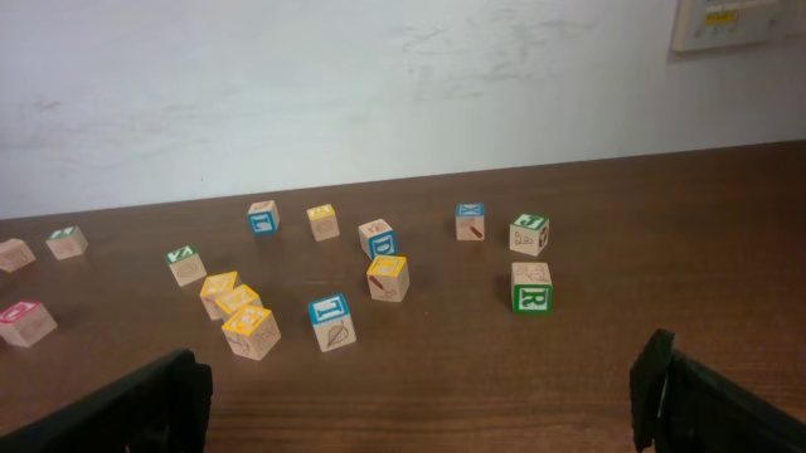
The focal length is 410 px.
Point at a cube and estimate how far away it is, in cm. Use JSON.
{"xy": [533, 288], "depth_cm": 33.1}
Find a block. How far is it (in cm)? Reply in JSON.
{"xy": [329, 310], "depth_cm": 33.1}
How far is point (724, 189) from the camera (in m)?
0.486
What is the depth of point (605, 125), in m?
0.586
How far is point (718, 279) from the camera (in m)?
0.352
